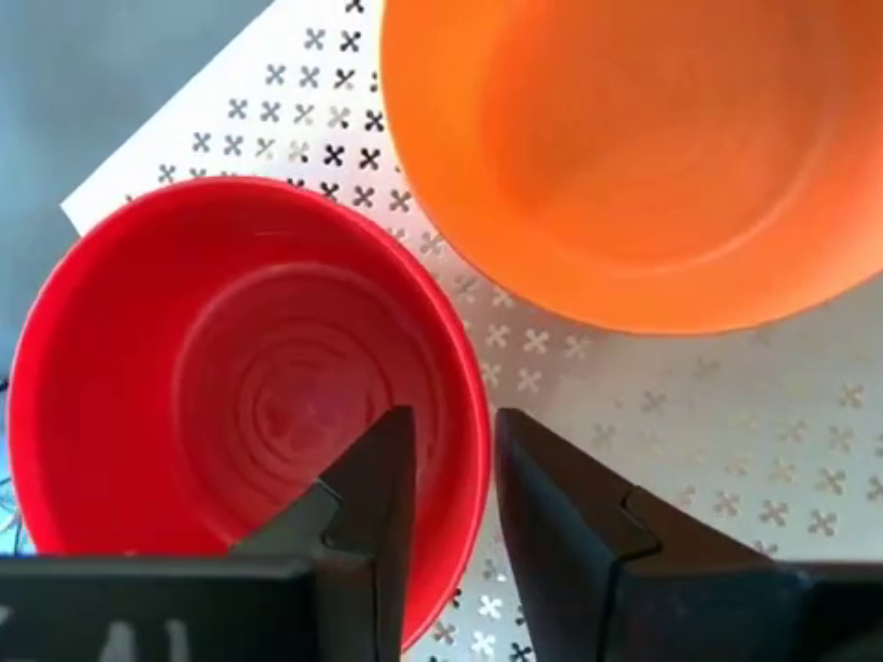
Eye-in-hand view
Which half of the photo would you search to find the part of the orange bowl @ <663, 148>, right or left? Right
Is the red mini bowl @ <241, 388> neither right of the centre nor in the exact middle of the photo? Yes
